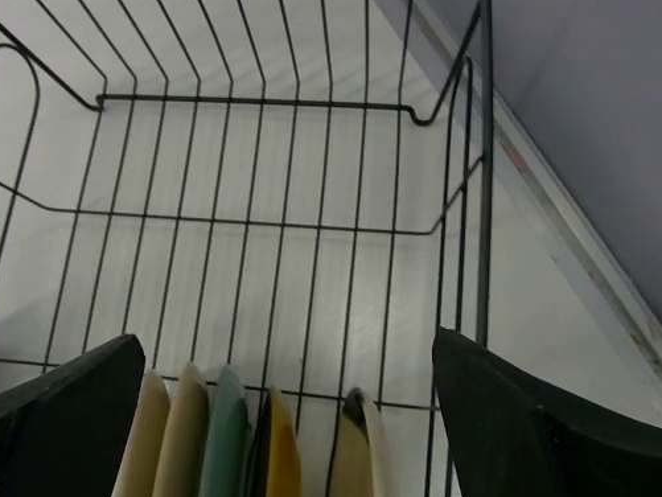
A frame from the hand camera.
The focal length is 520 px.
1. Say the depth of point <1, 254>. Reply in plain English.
Measured from the camera, point <1, 254> is 14.6 in away.
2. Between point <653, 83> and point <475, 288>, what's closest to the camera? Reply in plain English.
In the depth comparison of point <653, 83> and point <475, 288>, the closer one is point <653, 83>.
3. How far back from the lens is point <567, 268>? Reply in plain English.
The camera sees point <567, 268> at a depth of 15.2 in.
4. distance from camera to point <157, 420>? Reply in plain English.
The distance from the camera to point <157, 420> is 9.9 in.
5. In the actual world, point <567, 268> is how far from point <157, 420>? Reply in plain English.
The real-world distance between point <567, 268> and point <157, 420> is approximately 11.8 in.
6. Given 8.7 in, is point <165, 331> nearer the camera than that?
no
